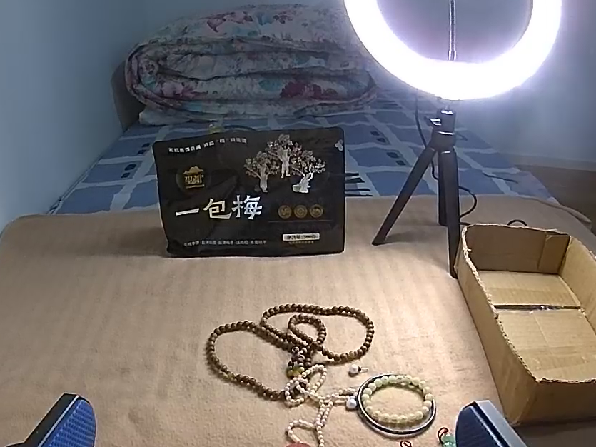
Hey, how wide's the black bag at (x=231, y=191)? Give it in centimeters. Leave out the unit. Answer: 15.7
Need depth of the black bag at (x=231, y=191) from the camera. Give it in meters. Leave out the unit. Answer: 0.546
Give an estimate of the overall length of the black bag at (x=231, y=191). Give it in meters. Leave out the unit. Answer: 0.233
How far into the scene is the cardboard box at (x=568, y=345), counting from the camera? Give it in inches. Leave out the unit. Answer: 15.4
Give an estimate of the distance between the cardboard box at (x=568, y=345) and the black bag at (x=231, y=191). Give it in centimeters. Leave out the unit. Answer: 44.0
